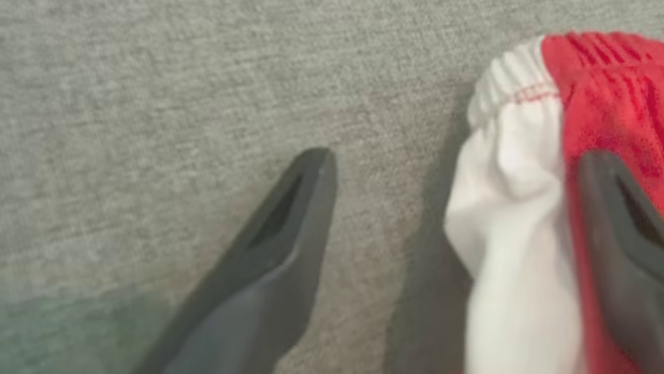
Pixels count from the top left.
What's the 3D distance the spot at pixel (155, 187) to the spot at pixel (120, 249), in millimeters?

9mm

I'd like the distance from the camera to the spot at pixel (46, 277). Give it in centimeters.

7.8cm

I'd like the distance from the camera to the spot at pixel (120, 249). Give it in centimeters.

8.1cm

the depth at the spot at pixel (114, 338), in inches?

3.1in

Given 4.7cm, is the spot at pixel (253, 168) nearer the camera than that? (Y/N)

N

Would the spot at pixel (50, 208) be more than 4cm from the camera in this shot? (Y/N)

Y

